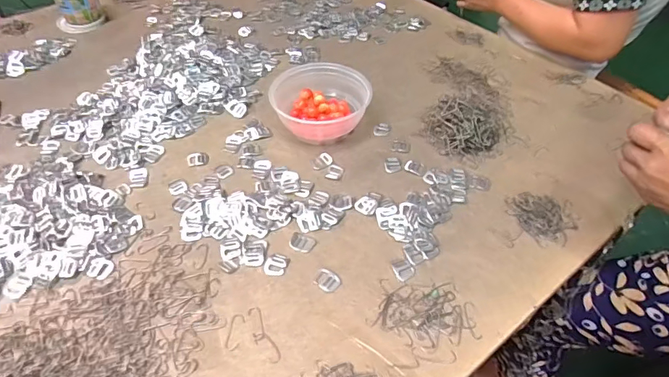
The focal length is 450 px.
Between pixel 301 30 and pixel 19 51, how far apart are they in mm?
597

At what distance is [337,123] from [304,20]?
419mm

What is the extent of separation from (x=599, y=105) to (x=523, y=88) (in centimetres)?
13.3

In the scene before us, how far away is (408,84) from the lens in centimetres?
87.5

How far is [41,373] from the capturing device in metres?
0.485

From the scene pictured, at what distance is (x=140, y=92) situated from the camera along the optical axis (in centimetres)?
83.1

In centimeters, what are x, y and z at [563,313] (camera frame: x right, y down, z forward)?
(39.8, 21.7, 77.5)

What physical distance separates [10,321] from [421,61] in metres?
0.810

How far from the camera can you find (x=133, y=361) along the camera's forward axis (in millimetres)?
496

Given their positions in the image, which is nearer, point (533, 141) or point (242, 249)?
point (242, 249)

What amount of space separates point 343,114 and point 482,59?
370 mm

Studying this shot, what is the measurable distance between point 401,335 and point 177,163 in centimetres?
44.3

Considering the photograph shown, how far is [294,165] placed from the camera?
712 mm

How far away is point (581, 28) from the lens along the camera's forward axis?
81.9 cm

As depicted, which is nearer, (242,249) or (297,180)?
(242,249)

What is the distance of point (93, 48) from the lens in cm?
98.4

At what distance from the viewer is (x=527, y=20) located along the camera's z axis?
0.918m

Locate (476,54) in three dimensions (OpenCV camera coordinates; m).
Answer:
(0.301, -0.285, 0.948)

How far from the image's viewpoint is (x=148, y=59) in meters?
0.896

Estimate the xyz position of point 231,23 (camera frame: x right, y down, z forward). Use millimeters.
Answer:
(-241, -386, 1045)

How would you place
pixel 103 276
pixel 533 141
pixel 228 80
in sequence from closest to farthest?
1. pixel 103 276
2. pixel 533 141
3. pixel 228 80

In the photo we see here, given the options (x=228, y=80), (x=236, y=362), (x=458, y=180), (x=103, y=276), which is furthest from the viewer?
(x=228, y=80)

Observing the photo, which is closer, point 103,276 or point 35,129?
point 103,276
